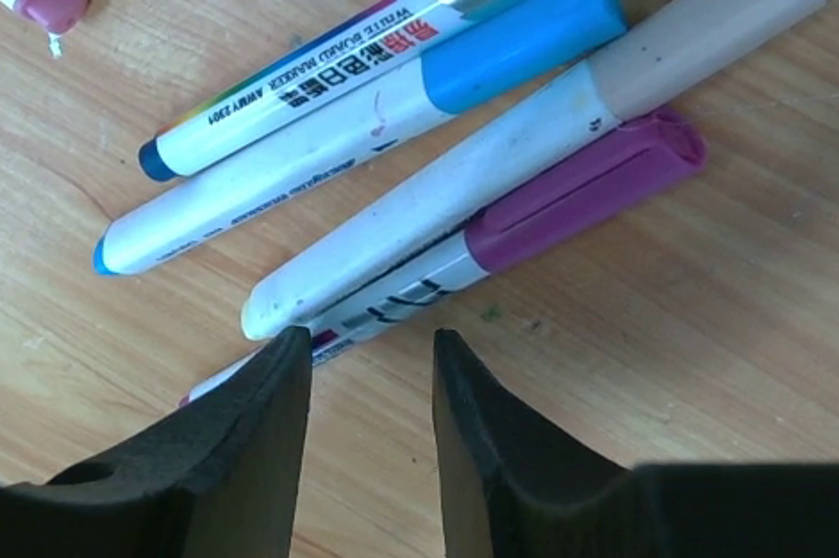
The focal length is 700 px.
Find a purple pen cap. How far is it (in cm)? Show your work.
Pixel: (657, 148)
Endpoints: (470, 247), (695, 130)
Span in the image = sqrt((695 - 470)^2 + (247 - 130)^2) = 254 px
Real span ≈ 4.2 cm
Distance from the camera = focal length * real span / span in the image = 700 * 4.2 / 254 = 11.6 cm
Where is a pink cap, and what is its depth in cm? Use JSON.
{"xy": [54, 2], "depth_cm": 12.4}
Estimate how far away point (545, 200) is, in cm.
11.6
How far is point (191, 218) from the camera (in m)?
0.141
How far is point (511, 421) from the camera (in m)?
0.094
